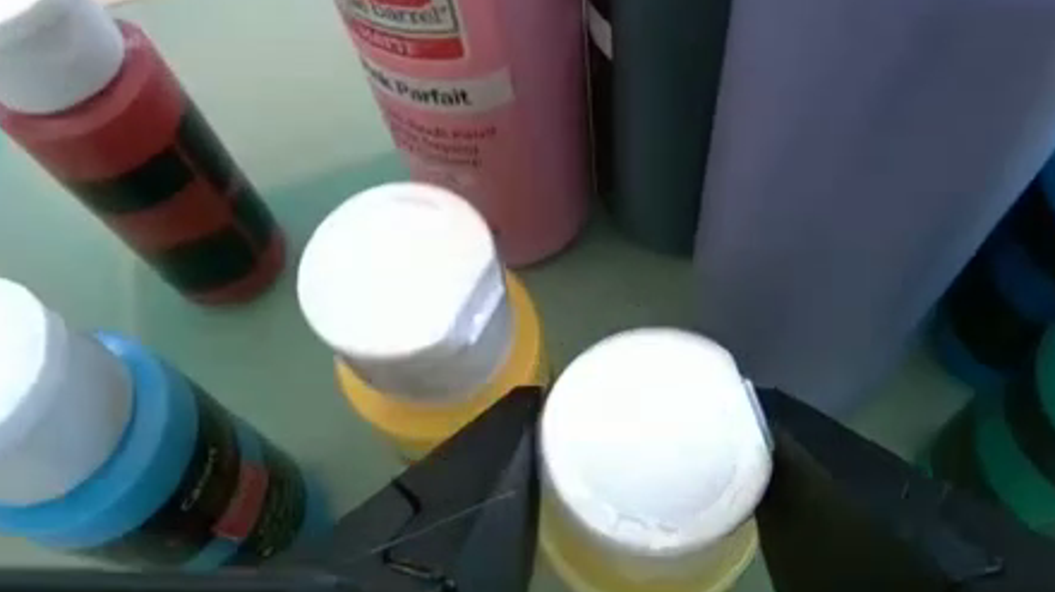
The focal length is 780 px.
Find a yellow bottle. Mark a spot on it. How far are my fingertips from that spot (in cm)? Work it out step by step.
Where the fingertips would meet: pixel (642, 421), depth ≈ 11.0 cm
Yellow bottle: pixel (653, 475), depth ≈ 8.8 cm
Forward = object depth - fingertip depth = 8.8 - 11.0 = -2.2 cm
Right of the fingertips ≈ -0.1 cm
Down from the fingertips ≈ 0.3 cm
Straight-line distance = √(forward² + right² + down²) = √((-2.2)² + (-0.1)² + 0.3²) = 2.2 cm
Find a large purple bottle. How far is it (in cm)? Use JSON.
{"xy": [945, 87], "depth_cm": 8.6}
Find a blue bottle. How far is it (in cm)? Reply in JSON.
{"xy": [37, 435], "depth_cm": 10.2}
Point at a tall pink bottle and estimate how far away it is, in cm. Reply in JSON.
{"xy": [444, 41], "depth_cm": 14.1}
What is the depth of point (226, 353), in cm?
21.2
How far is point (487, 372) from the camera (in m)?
0.114
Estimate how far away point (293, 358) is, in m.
0.211
